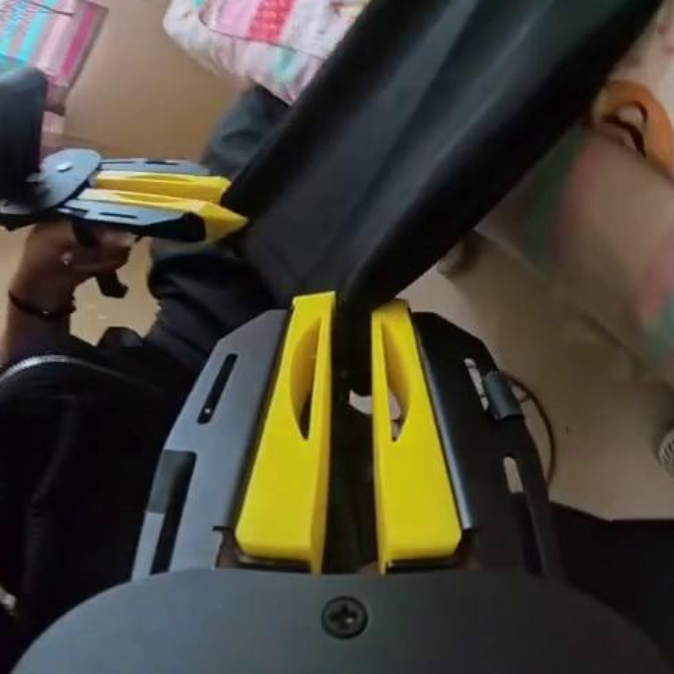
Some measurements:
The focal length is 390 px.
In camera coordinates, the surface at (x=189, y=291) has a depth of 13.8 inches.
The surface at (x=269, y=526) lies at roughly 2.5 inches from the camera.
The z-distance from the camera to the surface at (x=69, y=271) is 9.9 inches.
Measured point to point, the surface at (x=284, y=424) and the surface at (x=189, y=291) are 12.0 inches apart.
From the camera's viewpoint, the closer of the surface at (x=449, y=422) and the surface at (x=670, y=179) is the surface at (x=449, y=422).
